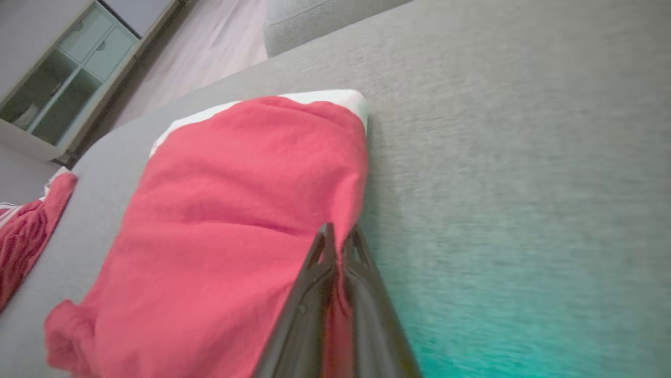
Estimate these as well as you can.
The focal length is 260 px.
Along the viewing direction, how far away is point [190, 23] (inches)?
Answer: About 80.3 in
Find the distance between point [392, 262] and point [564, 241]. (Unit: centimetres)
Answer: About 6.1 cm
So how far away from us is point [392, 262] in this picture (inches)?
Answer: About 4.3 in
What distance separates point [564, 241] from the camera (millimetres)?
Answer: About 88 mm
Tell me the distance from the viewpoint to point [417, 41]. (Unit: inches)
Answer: About 6.8 in
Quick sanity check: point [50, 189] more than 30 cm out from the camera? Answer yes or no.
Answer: Yes
